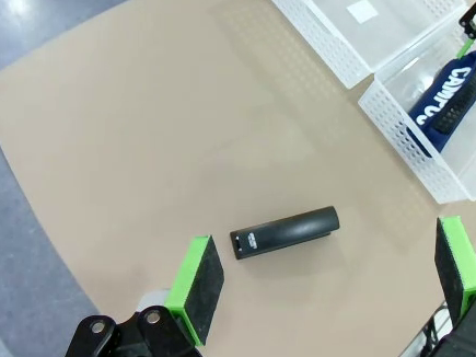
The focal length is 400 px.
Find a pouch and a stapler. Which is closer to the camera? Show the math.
Pouch: pixel (452, 100), depth ≈ 51.1 cm
Stapler: pixel (283, 232), depth ≈ 41.6 cm
Depths: 41.6 < 51.1
Answer: stapler
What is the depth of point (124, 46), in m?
0.485
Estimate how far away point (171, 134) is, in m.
0.462
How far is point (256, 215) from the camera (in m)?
0.458
